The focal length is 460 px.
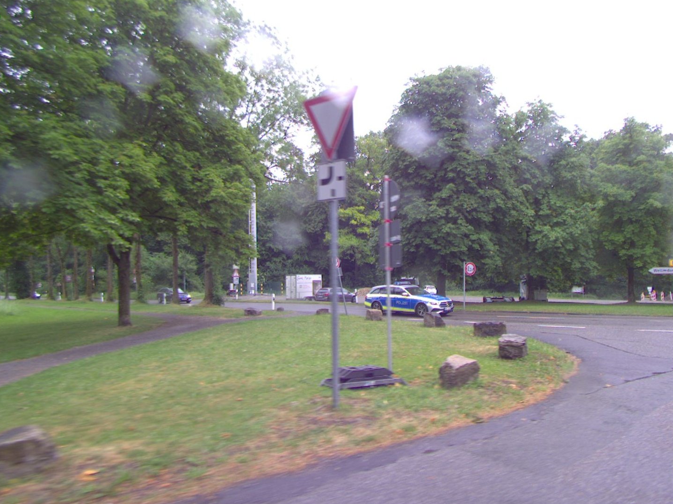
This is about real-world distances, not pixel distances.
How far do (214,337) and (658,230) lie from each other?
30855 mm

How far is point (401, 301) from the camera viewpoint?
73.5 feet

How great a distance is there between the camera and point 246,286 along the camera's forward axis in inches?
2579

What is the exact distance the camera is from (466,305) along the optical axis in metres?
26.0

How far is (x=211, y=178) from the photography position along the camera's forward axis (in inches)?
762

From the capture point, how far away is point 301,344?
10.7 meters

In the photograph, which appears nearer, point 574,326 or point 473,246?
point 574,326

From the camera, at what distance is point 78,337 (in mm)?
14559

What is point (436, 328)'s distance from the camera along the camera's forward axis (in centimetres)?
1371

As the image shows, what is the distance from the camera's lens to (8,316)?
22.8 meters

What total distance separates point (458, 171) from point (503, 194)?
4045mm

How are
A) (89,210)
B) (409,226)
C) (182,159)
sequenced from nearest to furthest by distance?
(89,210) < (182,159) < (409,226)

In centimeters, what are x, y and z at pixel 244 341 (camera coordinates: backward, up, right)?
(-1185, -223, -235)

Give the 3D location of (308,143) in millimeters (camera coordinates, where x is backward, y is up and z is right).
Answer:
(-5144, 1153, -302)

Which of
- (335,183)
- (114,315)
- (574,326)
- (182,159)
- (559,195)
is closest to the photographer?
(335,183)

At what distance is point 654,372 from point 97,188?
1747cm

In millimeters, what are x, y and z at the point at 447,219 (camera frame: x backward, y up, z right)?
(-27913, 1899, 6785)

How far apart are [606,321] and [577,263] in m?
17.5

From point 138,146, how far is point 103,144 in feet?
6.03

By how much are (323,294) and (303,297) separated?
3.45m

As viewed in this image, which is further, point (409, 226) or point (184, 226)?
point (409, 226)

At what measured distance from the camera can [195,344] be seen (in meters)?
11.8

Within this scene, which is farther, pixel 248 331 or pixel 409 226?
pixel 409 226
